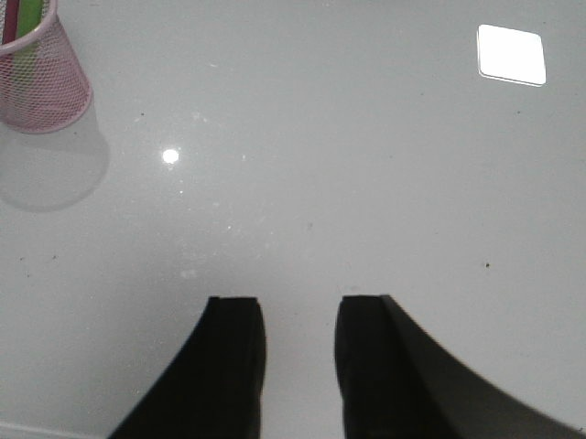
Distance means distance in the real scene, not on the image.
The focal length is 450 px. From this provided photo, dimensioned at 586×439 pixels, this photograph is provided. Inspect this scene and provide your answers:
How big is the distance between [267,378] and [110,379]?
0.11m

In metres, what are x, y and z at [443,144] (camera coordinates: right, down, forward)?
(0.144, -0.061, 0.425)

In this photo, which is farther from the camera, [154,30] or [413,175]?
[154,30]

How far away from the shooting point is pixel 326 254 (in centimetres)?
36.7

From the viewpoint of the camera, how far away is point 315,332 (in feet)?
1.11

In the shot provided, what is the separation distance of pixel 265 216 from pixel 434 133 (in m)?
0.18

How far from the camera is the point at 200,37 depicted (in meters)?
0.46

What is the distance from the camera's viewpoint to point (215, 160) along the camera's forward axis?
39.6 centimetres

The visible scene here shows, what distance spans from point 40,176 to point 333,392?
289 millimetres

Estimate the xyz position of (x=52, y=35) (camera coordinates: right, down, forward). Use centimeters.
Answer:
(-17.3, -12.7, 33.2)

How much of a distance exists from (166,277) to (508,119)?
0.35 metres

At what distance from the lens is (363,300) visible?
0.11 m

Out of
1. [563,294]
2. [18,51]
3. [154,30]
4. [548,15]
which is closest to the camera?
[18,51]

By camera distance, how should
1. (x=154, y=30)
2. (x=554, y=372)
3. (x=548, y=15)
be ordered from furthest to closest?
(x=548, y=15)
(x=154, y=30)
(x=554, y=372)

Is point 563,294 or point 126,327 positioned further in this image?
point 563,294

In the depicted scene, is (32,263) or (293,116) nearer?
(32,263)

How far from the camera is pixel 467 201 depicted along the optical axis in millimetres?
401

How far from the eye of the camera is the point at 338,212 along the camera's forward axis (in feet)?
1.26

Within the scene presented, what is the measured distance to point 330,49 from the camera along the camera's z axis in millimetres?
465

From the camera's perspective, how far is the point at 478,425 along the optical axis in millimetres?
66

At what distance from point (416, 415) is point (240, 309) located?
4.4 cm

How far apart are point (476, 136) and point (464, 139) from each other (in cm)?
1.3

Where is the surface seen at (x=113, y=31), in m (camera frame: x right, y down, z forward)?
(-0.174, -0.175, 0.449)
